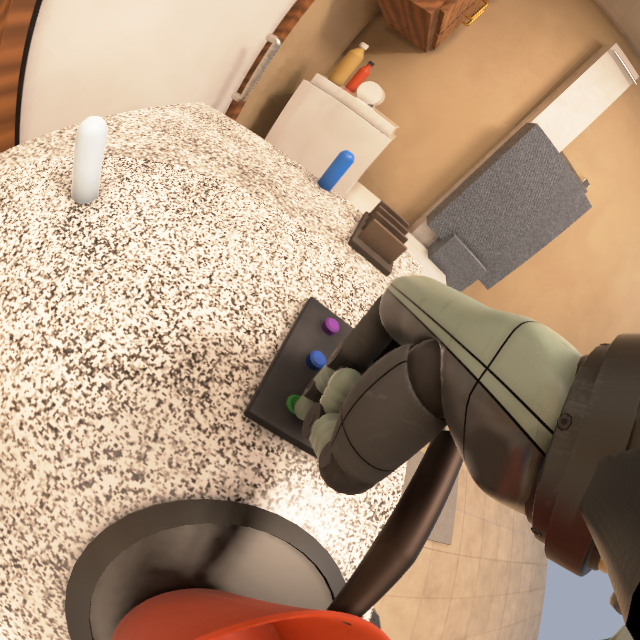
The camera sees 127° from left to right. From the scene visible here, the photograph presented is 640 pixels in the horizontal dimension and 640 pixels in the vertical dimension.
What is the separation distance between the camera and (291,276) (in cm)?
30.6

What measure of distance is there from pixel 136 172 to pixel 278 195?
0.200m

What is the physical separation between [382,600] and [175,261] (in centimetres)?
153.5

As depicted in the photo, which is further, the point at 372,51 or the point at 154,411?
the point at 372,51

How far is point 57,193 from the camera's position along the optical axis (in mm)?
178

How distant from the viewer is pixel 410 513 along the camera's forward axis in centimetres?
10.3

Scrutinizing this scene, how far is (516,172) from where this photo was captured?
1.079 meters

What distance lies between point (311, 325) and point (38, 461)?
243mm

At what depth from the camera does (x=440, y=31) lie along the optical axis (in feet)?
2.287

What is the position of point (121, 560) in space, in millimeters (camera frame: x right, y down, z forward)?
(-107, 130, 90)

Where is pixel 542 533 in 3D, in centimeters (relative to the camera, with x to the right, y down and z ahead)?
(5.3, 5.1, 4.0)

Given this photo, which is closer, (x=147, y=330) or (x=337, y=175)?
(x=147, y=330)

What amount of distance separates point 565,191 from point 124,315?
5.861 ft

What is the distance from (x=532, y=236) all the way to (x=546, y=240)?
97 mm

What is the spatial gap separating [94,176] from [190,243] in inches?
4.70

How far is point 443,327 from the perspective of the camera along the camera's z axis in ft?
0.292

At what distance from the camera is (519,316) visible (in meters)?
0.071

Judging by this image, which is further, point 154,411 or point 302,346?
point 302,346

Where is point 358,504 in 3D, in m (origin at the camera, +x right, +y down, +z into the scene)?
(0.032, 0.152, 0.203)

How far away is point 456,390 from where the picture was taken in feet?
0.234

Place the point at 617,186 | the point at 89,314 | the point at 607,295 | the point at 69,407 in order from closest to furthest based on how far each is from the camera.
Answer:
the point at 69,407 < the point at 89,314 < the point at 617,186 < the point at 607,295

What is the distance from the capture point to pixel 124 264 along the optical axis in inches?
7.74

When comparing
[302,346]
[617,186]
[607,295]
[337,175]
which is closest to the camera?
[302,346]
